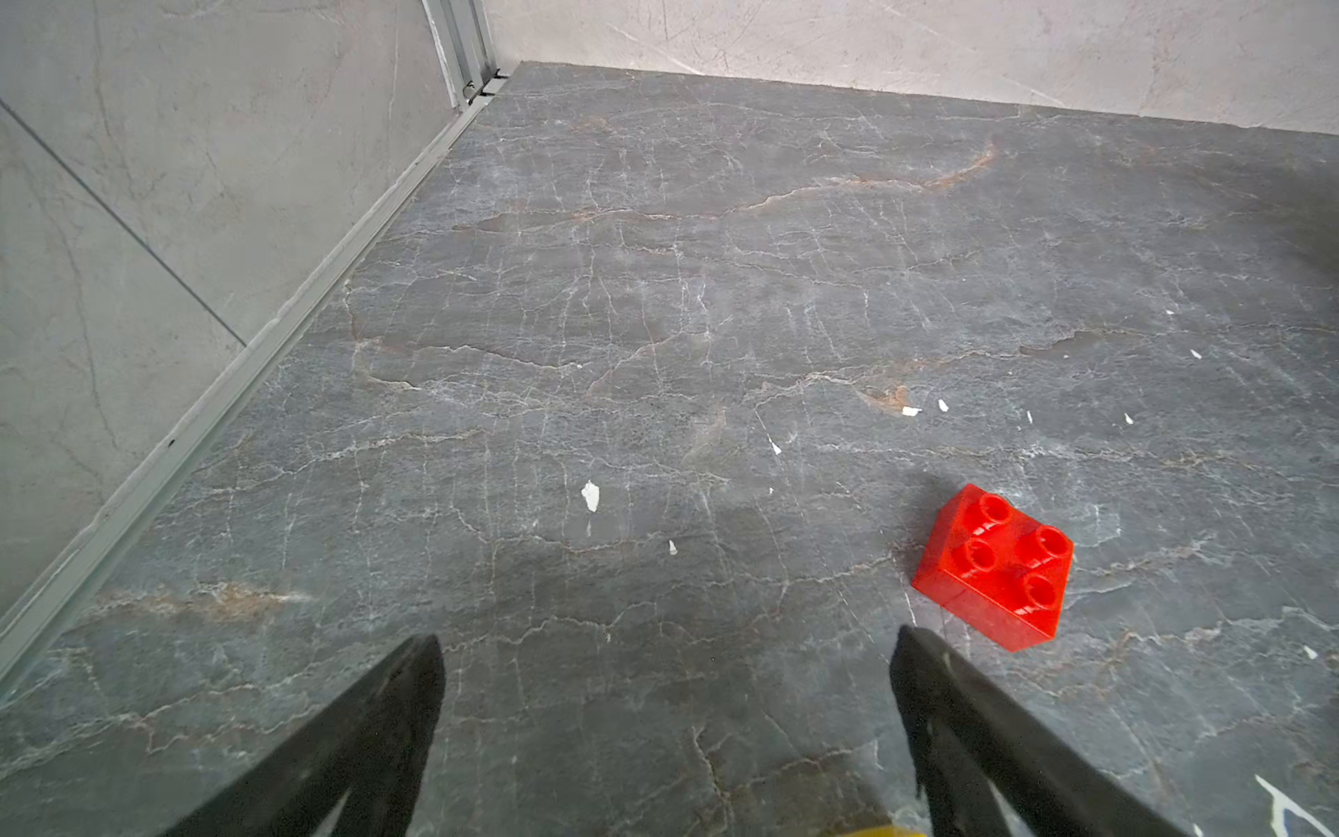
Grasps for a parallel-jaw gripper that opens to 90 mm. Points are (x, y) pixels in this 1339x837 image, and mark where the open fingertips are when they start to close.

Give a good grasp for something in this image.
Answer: [[898, 518], [1077, 628]]

